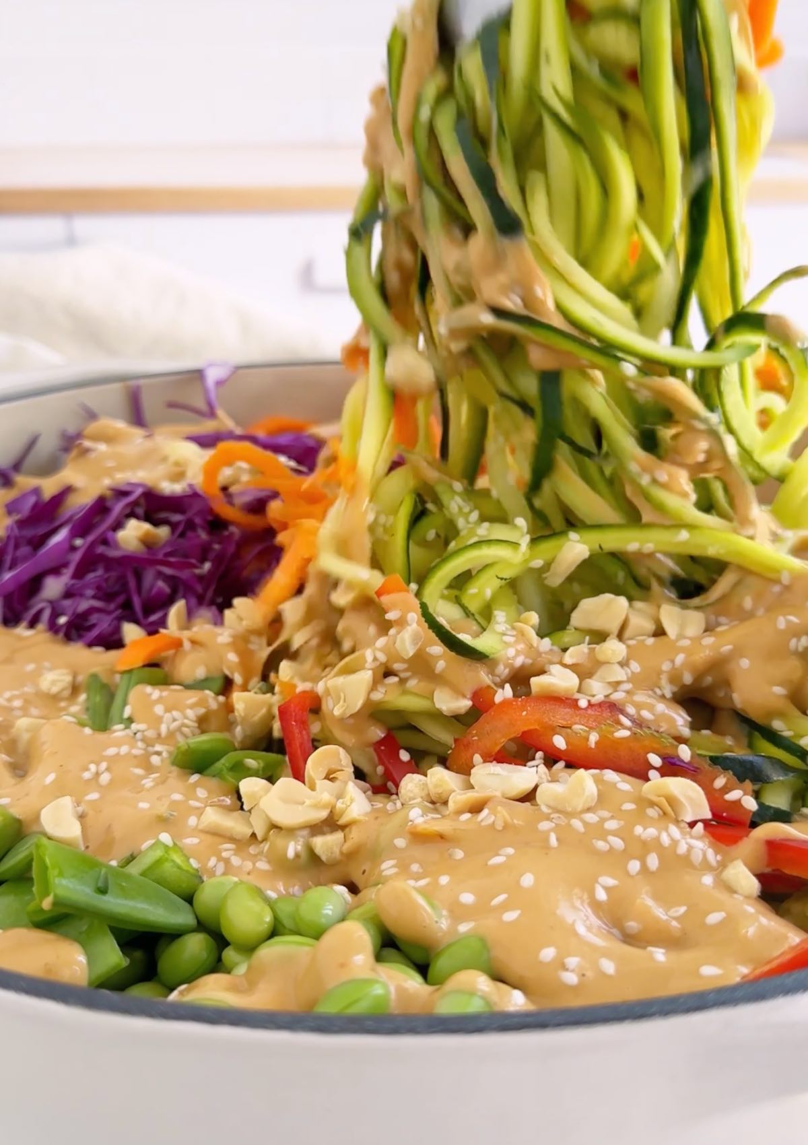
Operator: Depth reading at the edamame bean at (356, 997) (inches)? Round it.
Robot: Approx. 12in.
Operator: Camera-wise, the shredded carrot at (289, 567) or the green vegetable at (104, 892), which is closer?
Robot: The green vegetable.
Operator: How far back from the lens is the spot at (515, 952) (inches)? Round it.
Robot: Approx. 13in.
Operator: Not the pixel distance, the real one: how far is the sliced red pepper at (590, 750) from the green vegetable at (104, 892) (inches)? Round it.
Robot: Approx. 4in.
